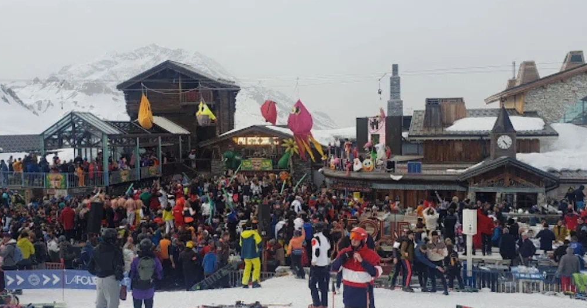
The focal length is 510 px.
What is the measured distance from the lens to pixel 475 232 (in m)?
12.7

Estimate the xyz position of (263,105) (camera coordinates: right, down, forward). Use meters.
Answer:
(-1.69, -2.75, 28.80)

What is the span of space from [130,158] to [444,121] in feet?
63.6

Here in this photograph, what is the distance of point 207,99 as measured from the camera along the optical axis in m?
40.5

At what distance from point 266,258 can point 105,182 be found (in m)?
16.1

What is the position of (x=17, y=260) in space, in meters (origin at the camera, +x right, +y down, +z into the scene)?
(-6.31, 2.43, 11.52)

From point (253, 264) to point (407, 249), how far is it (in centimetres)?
357

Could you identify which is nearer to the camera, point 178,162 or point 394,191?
point 394,191

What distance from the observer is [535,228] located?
729 inches

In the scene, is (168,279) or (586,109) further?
(586,109)

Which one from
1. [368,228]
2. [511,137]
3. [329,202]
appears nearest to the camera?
[368,228]

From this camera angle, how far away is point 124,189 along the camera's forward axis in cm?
2938

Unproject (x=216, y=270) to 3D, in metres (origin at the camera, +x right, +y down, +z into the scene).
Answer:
(-1.88, 2.85, 12.33)

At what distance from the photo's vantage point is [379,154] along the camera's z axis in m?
26.2

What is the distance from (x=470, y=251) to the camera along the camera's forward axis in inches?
473

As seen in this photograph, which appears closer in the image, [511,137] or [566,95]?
[511,137]

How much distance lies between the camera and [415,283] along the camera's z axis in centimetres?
1207

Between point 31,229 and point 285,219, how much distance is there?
7114mm

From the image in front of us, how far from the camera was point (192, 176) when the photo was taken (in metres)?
36.1

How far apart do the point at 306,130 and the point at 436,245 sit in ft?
51.5

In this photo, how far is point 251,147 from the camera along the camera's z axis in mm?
35187

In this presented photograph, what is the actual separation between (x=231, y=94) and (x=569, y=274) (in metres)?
35.6

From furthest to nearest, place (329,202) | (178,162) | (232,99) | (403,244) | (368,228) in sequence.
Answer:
1. (232,99)
2. (178,162)
3. (329,202)
4. (368,228)
5. (403,244)
